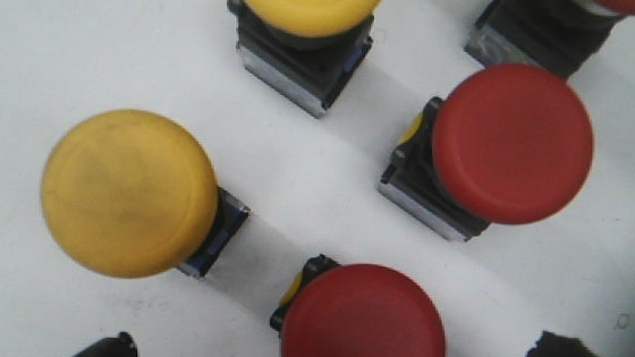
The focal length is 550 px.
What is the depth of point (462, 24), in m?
0.207
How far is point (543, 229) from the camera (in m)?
0.207
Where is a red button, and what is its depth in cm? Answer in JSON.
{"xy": [363, 337], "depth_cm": 12.6}
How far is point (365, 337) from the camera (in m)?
0.126
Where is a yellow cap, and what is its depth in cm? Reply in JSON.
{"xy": [132, 193], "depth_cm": 12.3}
